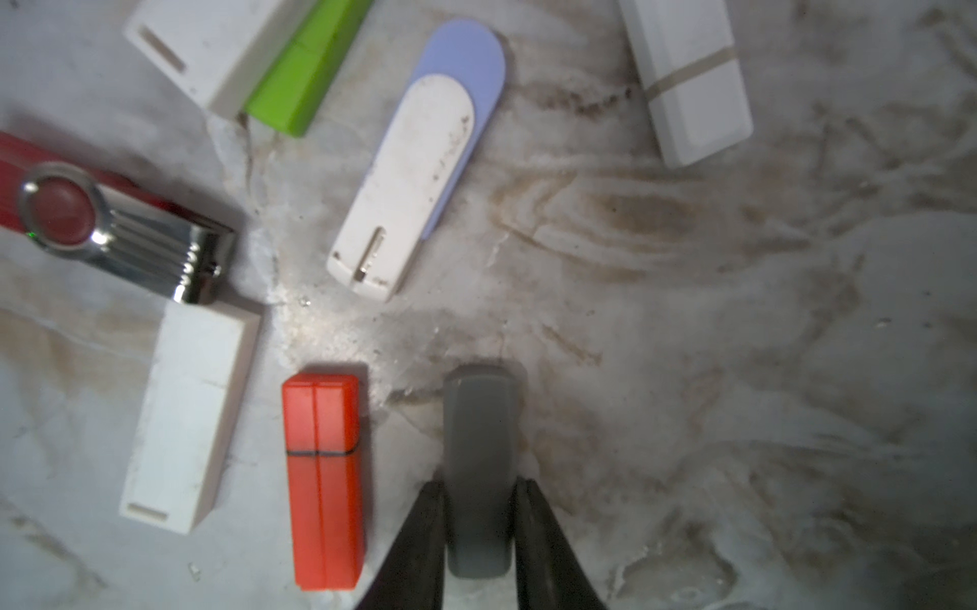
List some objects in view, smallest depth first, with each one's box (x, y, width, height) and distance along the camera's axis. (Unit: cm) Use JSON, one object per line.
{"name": "white usb stick", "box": [125, 0, 192, 118], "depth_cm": 6.4}
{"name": "white usb stick", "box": [327, 19, 178, 282], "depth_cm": 7.1}
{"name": "green usb stick", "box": [245, 0, 127, 137], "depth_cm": 7.2}
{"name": "white usb stick", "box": [619, 0, 134, 168], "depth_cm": 7.3}
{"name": "white usb stick", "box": [120, 302, 140, 232], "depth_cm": 7.9}
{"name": "red usb stick", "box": [282, 374, 83, 216], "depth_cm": 8.2}

